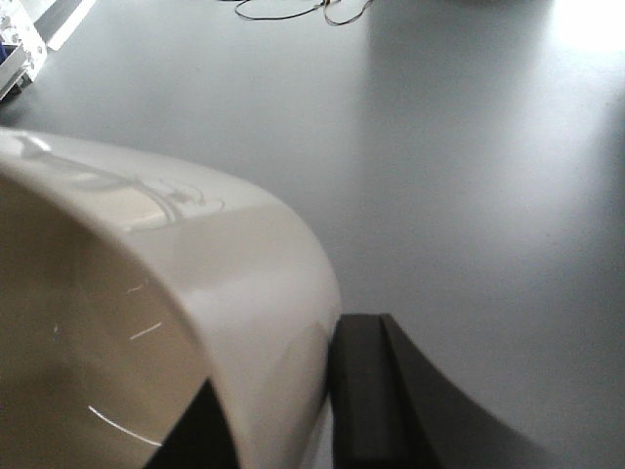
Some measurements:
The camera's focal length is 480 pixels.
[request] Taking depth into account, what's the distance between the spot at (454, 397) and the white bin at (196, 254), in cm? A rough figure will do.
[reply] 5 centimeters
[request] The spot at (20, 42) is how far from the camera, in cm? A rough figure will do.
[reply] 205 centimeters
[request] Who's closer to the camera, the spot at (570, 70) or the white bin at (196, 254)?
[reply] the white bin at (196, 254)
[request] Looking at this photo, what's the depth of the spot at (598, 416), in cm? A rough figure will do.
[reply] 99 centimeters
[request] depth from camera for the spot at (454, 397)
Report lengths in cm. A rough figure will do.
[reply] 8 centimeters
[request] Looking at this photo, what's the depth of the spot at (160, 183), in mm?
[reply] 105 millimeters
